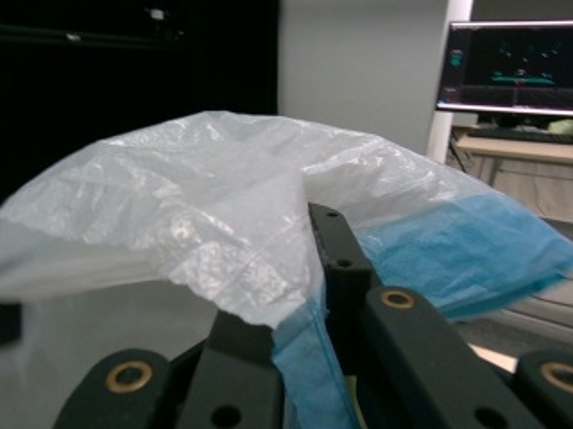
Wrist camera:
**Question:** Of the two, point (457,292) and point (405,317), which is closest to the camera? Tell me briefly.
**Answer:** The nearer one is point (405,317).

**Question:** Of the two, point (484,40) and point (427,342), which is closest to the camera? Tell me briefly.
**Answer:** The nearer one is point (427,342).

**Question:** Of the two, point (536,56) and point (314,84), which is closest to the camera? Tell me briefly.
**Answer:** The nearer one is point (536,56).

